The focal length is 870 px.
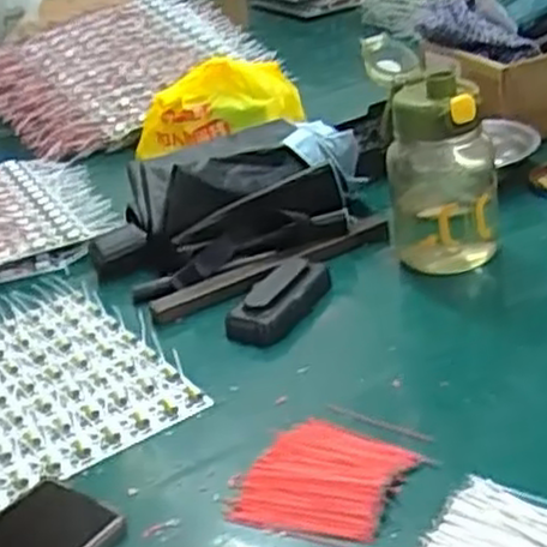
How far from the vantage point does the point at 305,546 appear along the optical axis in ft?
1.635

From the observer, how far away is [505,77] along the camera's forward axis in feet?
2.944

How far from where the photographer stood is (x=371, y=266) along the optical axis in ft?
2.578

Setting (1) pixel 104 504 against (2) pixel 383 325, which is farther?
(2) pixel 383 325

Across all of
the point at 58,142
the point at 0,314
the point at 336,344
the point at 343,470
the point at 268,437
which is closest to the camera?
the point at 343,470

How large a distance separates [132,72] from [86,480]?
2.483 feet

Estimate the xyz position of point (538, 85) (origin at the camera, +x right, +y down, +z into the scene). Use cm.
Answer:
(27.5, -19.5, 90.8)

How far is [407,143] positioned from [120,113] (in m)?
0.525

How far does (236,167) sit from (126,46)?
1.691ft

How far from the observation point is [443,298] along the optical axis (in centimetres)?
72.1

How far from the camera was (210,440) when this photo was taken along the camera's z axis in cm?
59.3

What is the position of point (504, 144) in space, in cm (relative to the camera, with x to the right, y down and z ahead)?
(23.1, -12.9, 87.6)

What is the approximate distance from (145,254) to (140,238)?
0.019m

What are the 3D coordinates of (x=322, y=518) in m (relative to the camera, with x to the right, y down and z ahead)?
(0.028, 0.142, 0.508)

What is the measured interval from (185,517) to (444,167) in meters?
0.354

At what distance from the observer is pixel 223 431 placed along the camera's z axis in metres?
0.603

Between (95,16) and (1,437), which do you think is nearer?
(1,437)

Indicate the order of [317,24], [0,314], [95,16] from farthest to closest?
[317,24], [95,16], [0,314]

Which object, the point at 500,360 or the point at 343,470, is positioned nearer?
the point at 343,470

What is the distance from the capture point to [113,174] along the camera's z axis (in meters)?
1.030

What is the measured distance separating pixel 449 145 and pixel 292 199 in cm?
16.9

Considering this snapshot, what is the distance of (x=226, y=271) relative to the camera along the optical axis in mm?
782

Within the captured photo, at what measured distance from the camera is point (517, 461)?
530 mm
